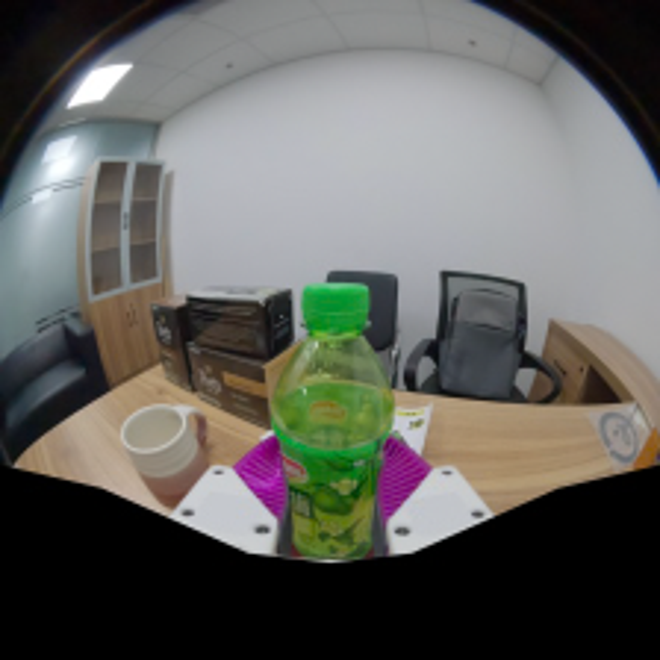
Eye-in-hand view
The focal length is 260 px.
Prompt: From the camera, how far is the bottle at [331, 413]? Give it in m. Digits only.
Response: 0.085

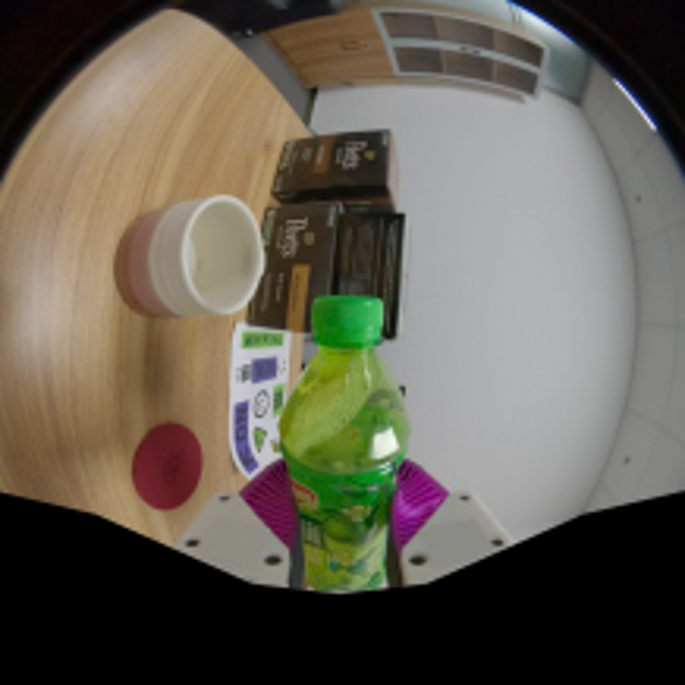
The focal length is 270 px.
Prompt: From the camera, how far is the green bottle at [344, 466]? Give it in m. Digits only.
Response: 0.086

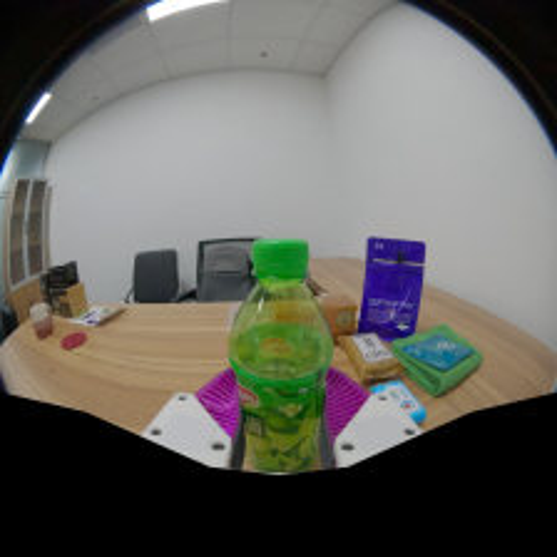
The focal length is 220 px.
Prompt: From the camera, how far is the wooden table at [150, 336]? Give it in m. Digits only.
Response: 0.386

